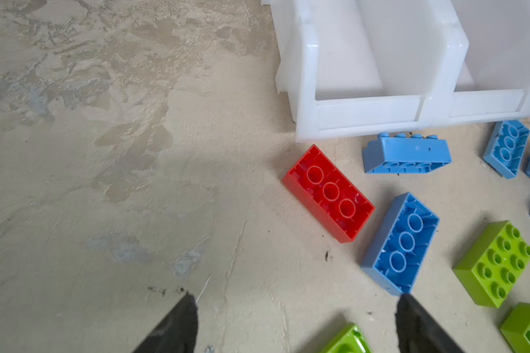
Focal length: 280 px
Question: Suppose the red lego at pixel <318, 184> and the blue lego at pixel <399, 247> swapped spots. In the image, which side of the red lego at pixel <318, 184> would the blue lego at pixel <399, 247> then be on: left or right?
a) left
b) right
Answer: a) left

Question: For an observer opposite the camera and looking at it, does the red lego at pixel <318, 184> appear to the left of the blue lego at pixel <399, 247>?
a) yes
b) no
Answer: b) no

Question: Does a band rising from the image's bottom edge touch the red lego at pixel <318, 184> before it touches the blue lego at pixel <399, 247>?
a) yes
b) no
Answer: b) no

